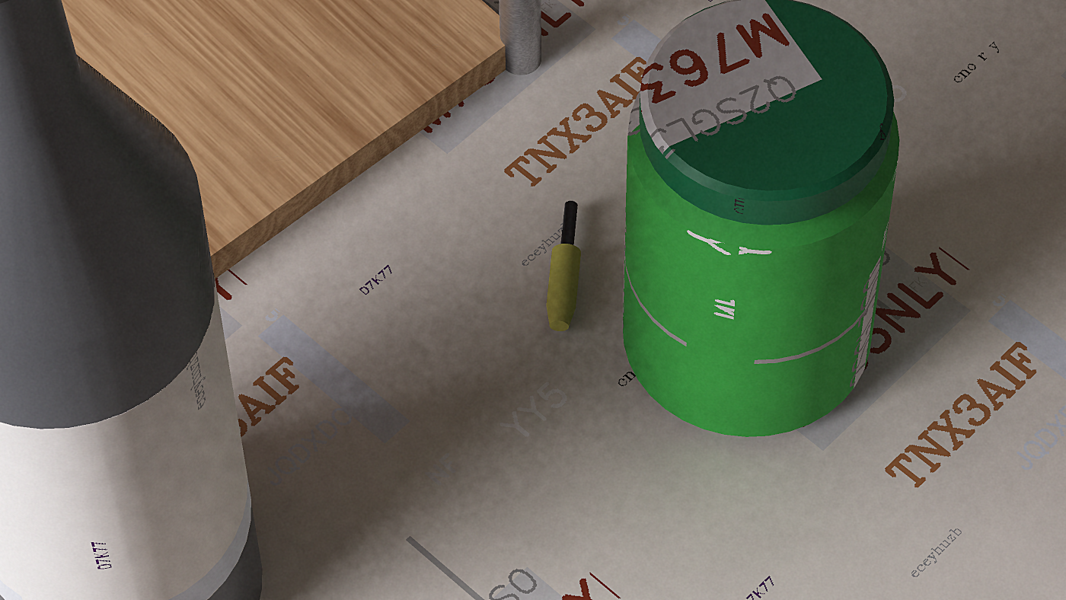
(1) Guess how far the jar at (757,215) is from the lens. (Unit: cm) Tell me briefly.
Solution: 85.7 cm.
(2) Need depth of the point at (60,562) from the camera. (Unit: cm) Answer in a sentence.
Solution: I'd estimate 84.0 cm.
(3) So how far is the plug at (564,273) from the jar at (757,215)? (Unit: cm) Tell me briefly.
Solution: About 12.9 cm.
